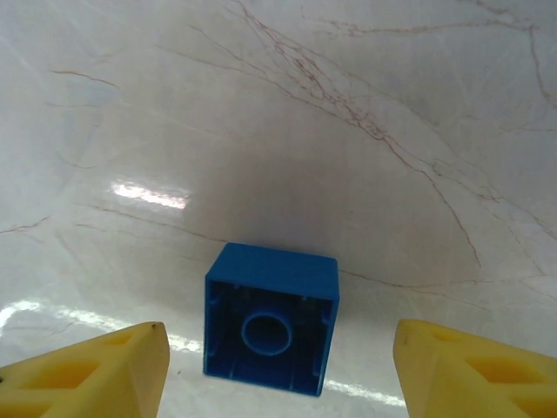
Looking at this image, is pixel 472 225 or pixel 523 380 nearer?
pixel 523 380

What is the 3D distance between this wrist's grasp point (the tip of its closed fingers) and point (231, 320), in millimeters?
15

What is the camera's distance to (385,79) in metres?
0.081

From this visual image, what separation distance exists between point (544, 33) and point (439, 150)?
0.101ft

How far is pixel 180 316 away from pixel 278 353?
0.038 meters

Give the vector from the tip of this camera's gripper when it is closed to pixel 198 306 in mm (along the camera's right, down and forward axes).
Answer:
(-26, -4, 18)

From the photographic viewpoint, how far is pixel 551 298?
0.092 m

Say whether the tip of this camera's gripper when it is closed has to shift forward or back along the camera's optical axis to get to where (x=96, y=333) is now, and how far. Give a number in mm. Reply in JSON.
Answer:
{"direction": "forward", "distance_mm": 29}

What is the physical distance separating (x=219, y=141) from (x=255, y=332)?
5.1 centimetres

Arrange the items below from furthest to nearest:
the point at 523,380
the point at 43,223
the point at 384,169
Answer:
the point at 43,223
the point at 384,169
the point at 523,380

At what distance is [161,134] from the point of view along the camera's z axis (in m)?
0.094

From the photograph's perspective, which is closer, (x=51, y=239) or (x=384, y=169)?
(x=384, y=169)

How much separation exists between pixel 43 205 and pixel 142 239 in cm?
3.4

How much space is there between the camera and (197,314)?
11.2 centimetres

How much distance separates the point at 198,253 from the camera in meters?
0.104

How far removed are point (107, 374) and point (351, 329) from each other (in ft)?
0.225

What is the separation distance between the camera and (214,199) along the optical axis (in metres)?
0.097

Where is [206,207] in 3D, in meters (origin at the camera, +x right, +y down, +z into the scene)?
(-0.020, -0.001, 0.099)

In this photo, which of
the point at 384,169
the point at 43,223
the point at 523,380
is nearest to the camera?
the point at 523,380

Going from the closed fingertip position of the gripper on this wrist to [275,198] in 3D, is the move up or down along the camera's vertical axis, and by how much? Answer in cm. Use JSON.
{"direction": "up", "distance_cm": 3.8}

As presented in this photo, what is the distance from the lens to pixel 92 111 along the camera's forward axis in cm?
9.4

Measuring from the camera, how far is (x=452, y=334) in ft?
0.257

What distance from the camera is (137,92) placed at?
9.1 centimetres

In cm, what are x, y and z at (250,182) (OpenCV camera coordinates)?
(-0.7, -0.8, 9.4)

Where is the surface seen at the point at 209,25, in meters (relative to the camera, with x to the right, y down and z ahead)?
(-0.016, -0.045, 0.082)

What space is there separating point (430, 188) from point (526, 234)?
2.8cm
